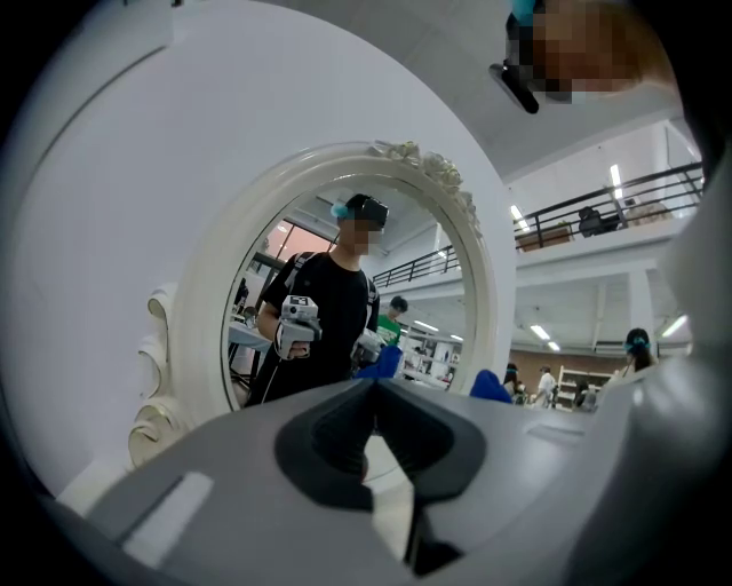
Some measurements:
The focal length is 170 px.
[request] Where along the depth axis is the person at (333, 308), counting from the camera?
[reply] approx. 66.0cm
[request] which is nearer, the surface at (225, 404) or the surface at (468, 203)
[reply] the surface at (225, 404)
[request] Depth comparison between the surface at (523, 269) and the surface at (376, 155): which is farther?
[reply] the surface at (523, 269)
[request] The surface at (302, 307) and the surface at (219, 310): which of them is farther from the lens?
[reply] the surface at (302, 307)
